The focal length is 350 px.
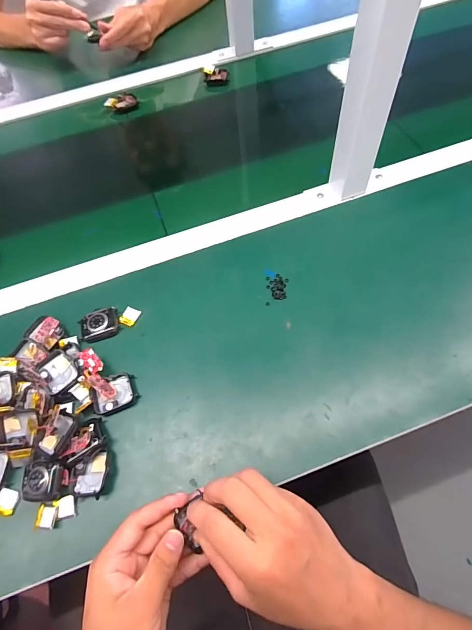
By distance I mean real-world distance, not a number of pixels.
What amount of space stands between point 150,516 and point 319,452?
16.4cm

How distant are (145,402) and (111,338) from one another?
9.1 cm

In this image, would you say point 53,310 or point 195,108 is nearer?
point 53,310

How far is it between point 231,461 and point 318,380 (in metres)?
0.123

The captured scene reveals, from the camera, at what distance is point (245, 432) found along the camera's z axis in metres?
0.359

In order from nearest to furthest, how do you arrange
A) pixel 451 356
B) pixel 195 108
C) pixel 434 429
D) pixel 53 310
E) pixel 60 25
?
pixel 451 356, pixel 53 310, pixel 60 25, pixel 434 429, pixel 195 108

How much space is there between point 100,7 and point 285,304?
0.964 meters

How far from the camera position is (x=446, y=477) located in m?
0.884

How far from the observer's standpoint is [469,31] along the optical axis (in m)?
0.710

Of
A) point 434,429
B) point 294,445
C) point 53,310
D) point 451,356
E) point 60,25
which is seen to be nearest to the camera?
point 294,445

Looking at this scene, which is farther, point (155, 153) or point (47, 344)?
point (155, 153)

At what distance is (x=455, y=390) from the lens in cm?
36.1

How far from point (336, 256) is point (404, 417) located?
0.209 m

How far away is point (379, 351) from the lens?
1.303 feet

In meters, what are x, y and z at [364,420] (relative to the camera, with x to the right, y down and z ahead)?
(0.129, 0.107, 0.356)

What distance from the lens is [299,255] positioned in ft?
1.493

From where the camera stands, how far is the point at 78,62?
90.5 centimetres

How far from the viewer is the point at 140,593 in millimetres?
264

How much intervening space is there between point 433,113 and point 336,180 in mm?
243

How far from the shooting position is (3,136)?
670mm

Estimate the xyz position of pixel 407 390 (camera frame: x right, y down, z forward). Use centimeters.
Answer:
(18.0, 7.9, 36.8)

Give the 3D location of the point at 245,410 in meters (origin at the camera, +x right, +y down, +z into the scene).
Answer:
(0.011, 0.099, 0.370)

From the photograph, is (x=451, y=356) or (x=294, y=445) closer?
(x=294, y=445)
